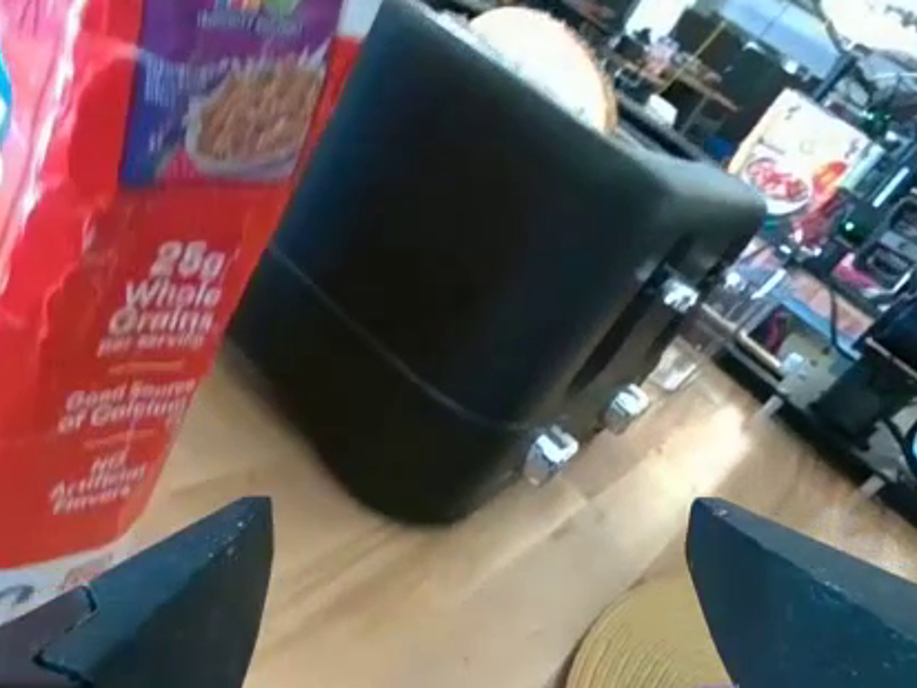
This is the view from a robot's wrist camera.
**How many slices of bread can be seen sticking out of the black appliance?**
One slice of bread is visible.

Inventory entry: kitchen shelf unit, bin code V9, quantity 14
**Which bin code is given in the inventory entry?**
Bin code V9

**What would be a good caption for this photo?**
A black toaster holding bread stands beside a red cereal package on a wooden table, seen between two dark gripper fingers.

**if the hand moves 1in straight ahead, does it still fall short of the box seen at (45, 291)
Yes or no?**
No

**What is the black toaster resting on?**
The black toaster is resting on a light wooden tabletop.

